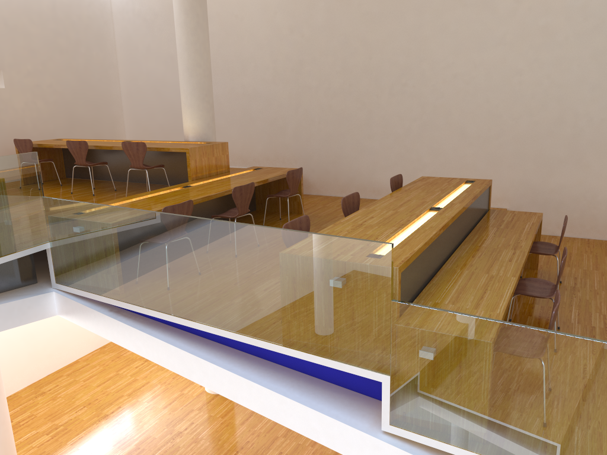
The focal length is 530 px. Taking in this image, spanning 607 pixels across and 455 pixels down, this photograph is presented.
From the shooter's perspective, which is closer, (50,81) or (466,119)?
(466,119)

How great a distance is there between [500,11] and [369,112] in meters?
2.09

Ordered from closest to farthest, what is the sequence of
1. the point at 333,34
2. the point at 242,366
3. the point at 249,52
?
the point at 242,366 → the point at 333,34 → the point at 249,52

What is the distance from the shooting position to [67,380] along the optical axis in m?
8.71

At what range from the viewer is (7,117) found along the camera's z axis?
25.8 ft

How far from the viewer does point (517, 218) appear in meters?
5.19

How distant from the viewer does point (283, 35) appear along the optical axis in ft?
26.0

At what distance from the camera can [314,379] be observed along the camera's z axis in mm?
3555

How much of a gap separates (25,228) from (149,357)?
58.8 inches

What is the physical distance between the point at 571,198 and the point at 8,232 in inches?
244

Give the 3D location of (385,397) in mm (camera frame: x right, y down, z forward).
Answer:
(468, 972, 2998)

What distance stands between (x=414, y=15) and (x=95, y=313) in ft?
17.8

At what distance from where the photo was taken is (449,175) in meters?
7.22

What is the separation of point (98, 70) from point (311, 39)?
401 cm

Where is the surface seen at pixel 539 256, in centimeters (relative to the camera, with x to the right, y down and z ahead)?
(267, 33, 594)

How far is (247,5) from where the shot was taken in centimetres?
807

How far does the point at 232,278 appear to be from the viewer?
11.3ft

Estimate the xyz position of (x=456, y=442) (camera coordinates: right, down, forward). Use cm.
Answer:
(82, 115, 282)

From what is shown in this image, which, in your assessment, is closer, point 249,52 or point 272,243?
point 272,243

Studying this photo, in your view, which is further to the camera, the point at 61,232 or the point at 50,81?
the point at 50,81

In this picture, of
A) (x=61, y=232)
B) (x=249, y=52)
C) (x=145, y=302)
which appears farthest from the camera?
(x=249, y=52)

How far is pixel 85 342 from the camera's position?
9.52 meters

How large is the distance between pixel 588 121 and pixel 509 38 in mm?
1387
